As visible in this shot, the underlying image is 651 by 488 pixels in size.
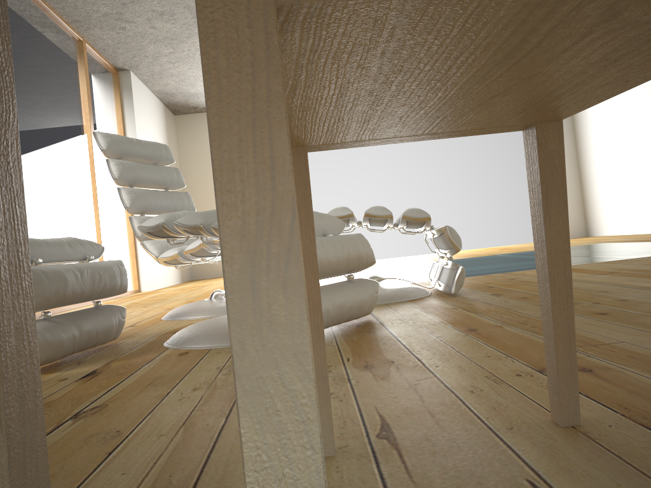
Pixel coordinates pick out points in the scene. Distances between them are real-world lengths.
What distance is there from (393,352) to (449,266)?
3.79 ft

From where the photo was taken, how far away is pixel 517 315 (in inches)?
66.3

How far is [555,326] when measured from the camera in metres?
0.72

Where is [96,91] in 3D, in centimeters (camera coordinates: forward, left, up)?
(552, 224, 133)

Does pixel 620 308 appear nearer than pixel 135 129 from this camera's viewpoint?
Yes

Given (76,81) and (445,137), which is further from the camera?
(76,81)

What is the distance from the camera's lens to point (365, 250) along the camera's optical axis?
1.89 meters

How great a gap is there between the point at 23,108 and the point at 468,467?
4188 millimetres

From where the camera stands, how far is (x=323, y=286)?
175 cm

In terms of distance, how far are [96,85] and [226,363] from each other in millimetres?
4902

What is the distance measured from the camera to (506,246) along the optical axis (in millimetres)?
7925

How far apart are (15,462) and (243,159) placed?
0.30 meters

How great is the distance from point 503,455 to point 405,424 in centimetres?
17

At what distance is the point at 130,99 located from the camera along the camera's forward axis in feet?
20.4

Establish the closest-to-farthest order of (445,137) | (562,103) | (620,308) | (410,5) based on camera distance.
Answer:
1. (410,5)
2. (562,103)
3. (445,137)
4. (620,308)

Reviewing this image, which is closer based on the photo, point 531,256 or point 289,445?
point 289,445

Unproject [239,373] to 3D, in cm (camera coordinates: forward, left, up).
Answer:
(27, 4, -7)

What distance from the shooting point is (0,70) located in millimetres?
439

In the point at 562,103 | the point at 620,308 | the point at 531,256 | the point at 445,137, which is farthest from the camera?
the point at 531,256

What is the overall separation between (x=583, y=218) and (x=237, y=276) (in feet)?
29.9

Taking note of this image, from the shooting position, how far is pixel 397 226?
98.4 inches

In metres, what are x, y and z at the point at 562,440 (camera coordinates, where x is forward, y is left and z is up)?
(0.68, -0.29, -0.26)

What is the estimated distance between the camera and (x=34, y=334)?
45cm
